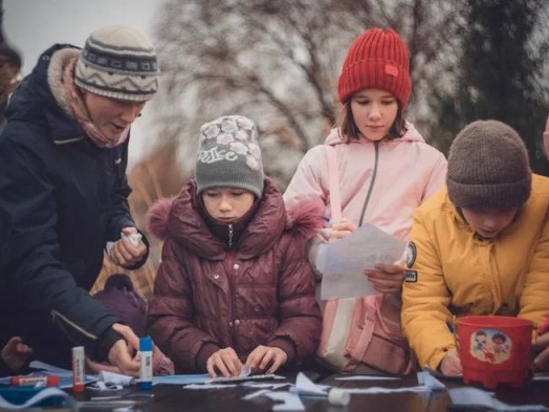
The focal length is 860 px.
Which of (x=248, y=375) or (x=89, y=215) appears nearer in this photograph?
(x=248, y=375)

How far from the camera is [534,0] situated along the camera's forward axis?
385 centimetres

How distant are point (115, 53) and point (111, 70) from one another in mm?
68

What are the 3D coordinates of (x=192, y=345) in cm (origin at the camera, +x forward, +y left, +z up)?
(310, 30, -51)

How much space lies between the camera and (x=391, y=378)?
2.69 metres

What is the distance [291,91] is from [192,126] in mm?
494

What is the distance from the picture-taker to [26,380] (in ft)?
8.85

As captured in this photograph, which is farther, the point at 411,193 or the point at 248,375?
the point at 411,193

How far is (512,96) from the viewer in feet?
12.7

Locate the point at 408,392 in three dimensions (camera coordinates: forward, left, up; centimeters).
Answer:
(243, -38, -53)

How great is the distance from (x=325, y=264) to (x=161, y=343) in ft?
2.21

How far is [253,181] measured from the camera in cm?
326

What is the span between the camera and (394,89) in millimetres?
3421

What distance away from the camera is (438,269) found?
296cm

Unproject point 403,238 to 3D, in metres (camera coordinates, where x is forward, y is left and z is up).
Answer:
(3.39, -0.51, -0.13)

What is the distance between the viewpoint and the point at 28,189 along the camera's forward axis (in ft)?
10.6

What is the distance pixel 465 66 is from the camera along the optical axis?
3.94 m

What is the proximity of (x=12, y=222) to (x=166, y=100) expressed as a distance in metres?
1.08

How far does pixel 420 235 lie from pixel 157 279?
1013 millimetres

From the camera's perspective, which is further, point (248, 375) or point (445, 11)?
point (445, 11)

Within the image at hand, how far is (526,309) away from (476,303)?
0.18 m
